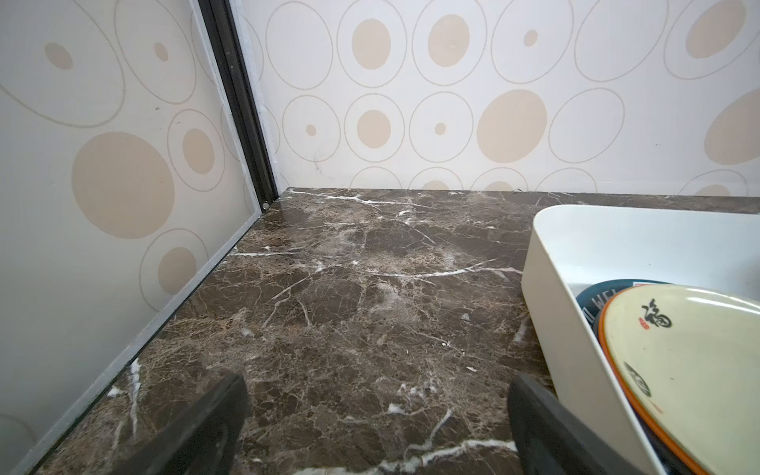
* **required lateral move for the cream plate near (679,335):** Right
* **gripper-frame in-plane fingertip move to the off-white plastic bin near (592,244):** 23 cm right, 4 cm down
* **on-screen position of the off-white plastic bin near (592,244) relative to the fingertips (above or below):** Above
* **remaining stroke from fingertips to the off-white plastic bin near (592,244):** 18 cm
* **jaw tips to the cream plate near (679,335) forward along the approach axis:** 7 cm
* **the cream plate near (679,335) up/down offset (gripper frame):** 5 cm down
